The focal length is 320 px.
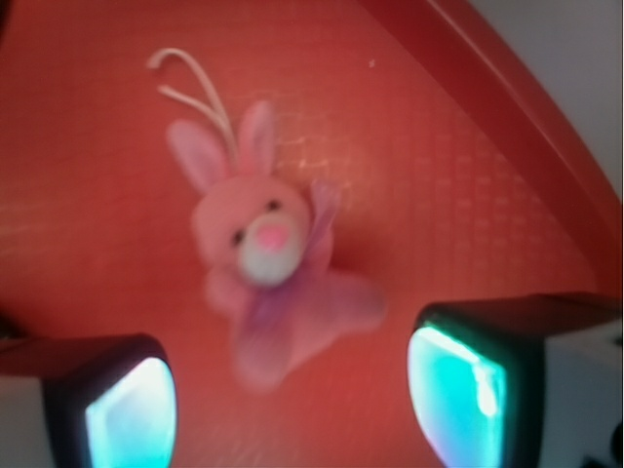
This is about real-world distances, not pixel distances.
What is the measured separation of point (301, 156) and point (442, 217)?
5.8 centimetres

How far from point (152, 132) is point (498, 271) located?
0.14m

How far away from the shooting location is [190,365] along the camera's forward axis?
0.12 meters

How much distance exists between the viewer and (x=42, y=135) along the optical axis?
0.11m

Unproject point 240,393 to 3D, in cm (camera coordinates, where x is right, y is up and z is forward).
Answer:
(-2.2, -6.1, 12.6)

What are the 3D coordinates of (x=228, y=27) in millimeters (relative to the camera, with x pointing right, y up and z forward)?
(-23, 72, 106)

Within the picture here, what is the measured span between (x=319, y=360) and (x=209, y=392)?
0.04 meters

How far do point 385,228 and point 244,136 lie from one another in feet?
0.20

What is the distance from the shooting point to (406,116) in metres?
0.12

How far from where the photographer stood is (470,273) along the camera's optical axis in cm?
12.5

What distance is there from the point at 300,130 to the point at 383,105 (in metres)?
0.03

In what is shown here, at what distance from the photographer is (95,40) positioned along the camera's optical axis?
103mm

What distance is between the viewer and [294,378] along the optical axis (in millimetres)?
127

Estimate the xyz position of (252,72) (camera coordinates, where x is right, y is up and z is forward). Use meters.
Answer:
(-0.015, 0.057, 0.109)

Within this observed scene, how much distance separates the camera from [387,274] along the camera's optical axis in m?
0.12

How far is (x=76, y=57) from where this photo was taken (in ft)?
0.34

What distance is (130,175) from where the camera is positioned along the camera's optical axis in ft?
0.36
